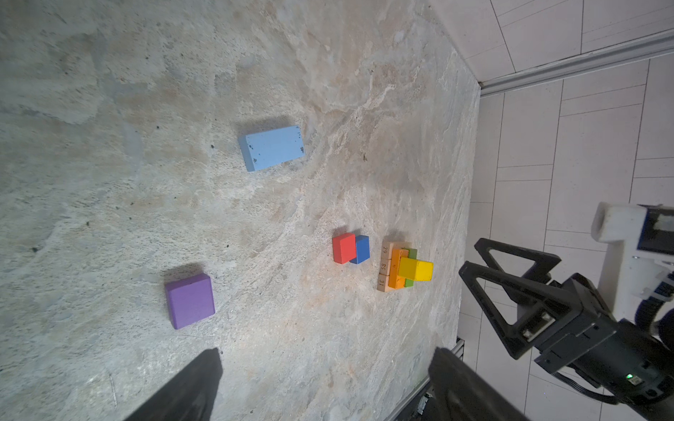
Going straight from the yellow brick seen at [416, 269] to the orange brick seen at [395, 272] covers thirty-four millimetres.
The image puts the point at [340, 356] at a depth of three hundred thirty millimetres.
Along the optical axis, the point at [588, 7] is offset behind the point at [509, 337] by two hundred seventy-seven millimetres.
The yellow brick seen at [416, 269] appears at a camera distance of three hundred sixty millimetres.
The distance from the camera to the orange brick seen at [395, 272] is three hundred eighty millimetres.
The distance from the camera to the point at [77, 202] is one hundred thirty-nine millimetres.
